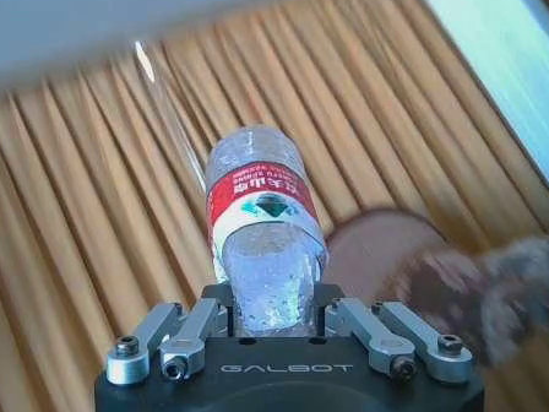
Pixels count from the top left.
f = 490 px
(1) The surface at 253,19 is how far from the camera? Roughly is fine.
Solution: Around 1.9 m
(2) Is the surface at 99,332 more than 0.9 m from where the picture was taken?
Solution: Yes
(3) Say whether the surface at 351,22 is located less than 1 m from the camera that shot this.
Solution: No
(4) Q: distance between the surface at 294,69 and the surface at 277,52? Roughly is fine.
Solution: Around 0.1 m
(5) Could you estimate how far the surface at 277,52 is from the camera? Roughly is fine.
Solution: Around 1.9 m
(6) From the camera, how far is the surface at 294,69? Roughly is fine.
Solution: Around 1.9 m
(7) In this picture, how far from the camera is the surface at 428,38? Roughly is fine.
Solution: Around 2.1 m
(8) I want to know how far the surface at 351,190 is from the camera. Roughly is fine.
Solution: Around 1.8 m
